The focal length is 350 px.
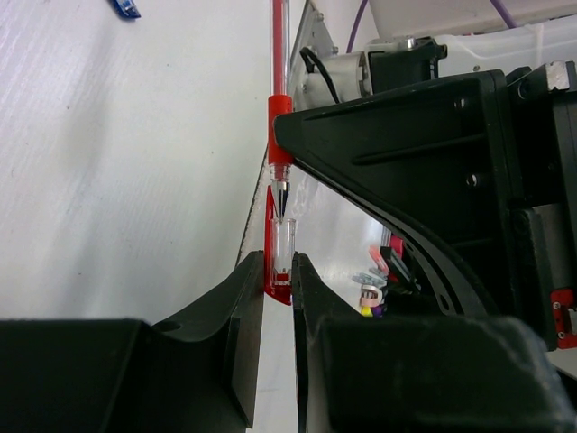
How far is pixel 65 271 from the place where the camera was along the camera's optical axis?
213mm

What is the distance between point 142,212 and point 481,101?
227 millimetres

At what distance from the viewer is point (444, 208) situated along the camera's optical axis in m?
0.14

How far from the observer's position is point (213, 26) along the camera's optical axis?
0.32 m

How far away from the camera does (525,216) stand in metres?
0.12

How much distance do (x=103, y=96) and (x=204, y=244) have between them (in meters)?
0.14

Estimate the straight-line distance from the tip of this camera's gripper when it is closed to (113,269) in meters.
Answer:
0.15

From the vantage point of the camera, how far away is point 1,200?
0.18 m

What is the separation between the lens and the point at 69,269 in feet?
0.71

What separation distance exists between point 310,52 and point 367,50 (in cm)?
6.6

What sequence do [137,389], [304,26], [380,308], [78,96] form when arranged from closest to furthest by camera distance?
[137,389], [78,96], [304,26], [380,308]

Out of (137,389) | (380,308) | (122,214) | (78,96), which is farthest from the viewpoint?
(380,308)

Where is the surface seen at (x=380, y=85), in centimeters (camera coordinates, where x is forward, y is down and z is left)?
(39.5, -14.8, -10.0)

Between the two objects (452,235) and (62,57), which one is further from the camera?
(62,57)

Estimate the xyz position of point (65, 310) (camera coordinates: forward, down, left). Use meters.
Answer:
(0.215, 0.057, 0.139)

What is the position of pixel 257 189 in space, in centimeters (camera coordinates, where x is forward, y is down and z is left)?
(38.7, -3.0, 3.8)

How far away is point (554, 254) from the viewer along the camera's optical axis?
0.391ft

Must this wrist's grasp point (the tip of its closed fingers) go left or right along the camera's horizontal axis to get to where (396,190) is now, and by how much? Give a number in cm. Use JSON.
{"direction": "right", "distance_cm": 4.8}

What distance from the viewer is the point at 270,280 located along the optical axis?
0.15m

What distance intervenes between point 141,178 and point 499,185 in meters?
0.23

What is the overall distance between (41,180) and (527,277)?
0.24 metres

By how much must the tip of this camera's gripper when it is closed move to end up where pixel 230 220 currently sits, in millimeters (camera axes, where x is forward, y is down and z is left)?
(201, -15, 54)

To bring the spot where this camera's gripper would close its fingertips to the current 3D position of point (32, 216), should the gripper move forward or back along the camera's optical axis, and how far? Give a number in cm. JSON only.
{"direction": "forward", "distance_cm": 4.8}

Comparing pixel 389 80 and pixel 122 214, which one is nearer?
pixel 122 214

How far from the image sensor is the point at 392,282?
1.02m

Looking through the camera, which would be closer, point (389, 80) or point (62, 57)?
point (62, 57)

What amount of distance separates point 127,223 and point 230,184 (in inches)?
4.66
